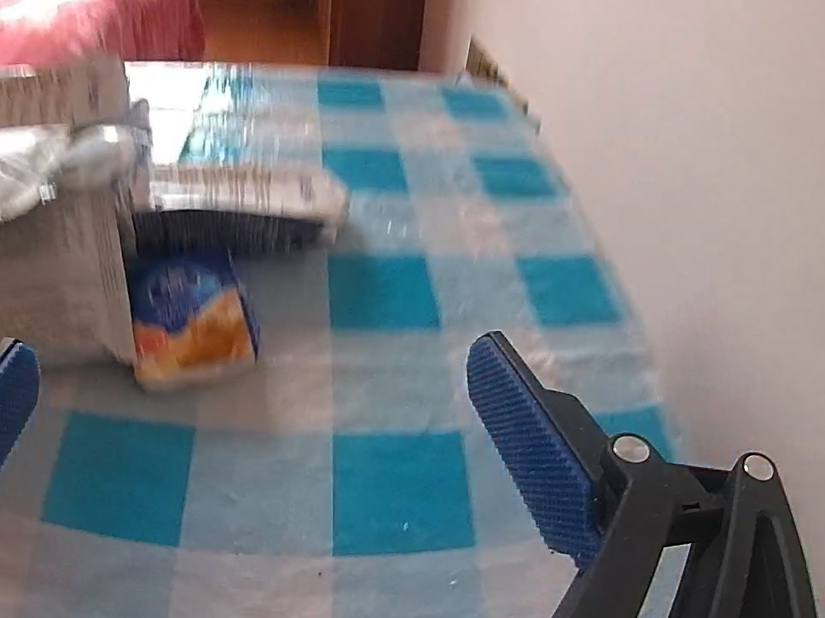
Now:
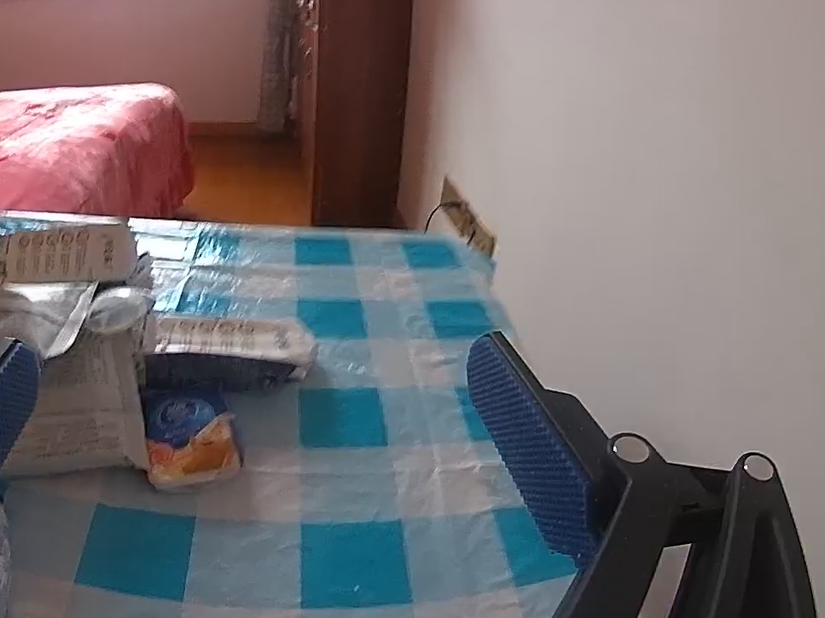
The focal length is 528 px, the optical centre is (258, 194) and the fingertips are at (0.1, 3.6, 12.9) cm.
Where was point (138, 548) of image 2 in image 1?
[121, 473]
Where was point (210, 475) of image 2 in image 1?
[215, 369]
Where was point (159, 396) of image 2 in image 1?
[150, 265]
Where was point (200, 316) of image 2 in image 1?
[204, 164]
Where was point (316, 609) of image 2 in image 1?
[353, 556]
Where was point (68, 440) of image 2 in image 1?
[31, 327]
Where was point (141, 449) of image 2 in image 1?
[125, 336]
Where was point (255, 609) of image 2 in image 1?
[273, 558]
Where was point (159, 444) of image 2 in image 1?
[149, 328]
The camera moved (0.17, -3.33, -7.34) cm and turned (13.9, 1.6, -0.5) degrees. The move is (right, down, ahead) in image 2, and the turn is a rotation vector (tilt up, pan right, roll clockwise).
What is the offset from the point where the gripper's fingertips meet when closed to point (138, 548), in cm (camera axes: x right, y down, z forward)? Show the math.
Same point in image 1: (121, 473)
Lens distortion: too large to triangulate
Depth ≈ 22.7 cm
Right of the camera ≈ -6.3 cm
Down from the camera ≈ 18.7 cm
From the fingertips = (right, down, depth) − fingertips = (-6.3, 18.7, 22.7) − (0.1, 3.6, 12.9) = (-6.4, 15.1, 9.8) cm
Between the fingers? no
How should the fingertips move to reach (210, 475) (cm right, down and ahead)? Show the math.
Same point in image 1: (215, 369)
Lens distortion: too large to triangulate
Depth ≈ 26.5 cm
Right of the camera ≈ -2.7 cm
Down from the camera ≈ 15.8 cm
From the fingertips = (right, down, depth) − fingertips = (-2.7, 15.8, 26.5) − (0.1, 3.6, 12.9) = (-2.8, 12.2, 13.6) cm
Between the fingers? no
